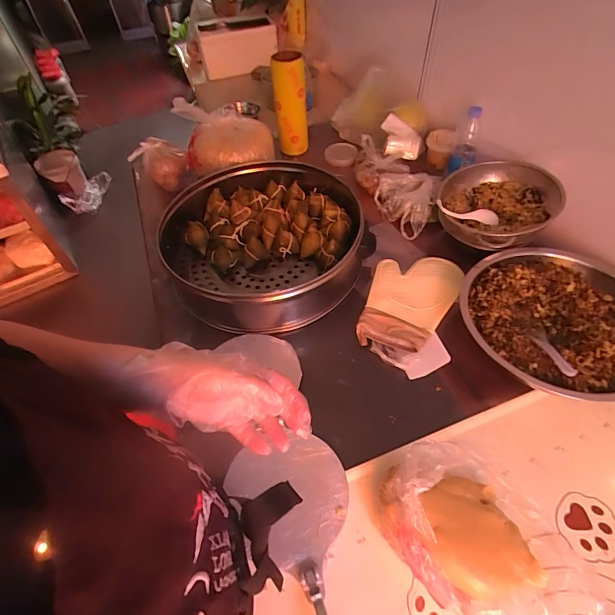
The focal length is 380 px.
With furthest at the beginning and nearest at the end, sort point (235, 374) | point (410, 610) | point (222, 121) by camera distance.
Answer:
point (222, 121) → point (410, 610) → point (235, 374)

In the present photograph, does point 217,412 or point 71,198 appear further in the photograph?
point 71,198

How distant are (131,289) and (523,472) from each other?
2217 millimetres

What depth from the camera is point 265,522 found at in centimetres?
38.3

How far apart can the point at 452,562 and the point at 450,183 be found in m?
0.82

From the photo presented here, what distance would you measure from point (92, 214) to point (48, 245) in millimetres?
587

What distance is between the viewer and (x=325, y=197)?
96.5 centimetres

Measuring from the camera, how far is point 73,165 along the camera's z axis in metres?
2.30

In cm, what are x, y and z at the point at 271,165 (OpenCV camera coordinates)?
(-9.5, -37.0, 98.7)

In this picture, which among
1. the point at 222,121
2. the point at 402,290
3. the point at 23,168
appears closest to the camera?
the point at 402,290

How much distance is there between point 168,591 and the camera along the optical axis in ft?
0.77

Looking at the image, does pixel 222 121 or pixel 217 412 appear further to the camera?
pixel 222 121

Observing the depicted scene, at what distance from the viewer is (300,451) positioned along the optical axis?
62.1 centimetres

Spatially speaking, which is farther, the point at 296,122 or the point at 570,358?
the point at 296,122

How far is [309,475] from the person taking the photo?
599 mm

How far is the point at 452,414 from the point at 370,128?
0.84m

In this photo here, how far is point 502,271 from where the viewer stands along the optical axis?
74.8cm

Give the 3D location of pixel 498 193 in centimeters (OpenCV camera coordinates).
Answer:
(44.3, -26.3, 87.3)

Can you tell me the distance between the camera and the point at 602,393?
0.58m

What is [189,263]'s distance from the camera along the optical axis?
913mm

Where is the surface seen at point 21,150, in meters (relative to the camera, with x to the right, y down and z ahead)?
(-1.620, -0.890, 2.137)

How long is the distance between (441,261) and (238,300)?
0.47 meters

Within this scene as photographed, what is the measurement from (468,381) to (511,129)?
625mm
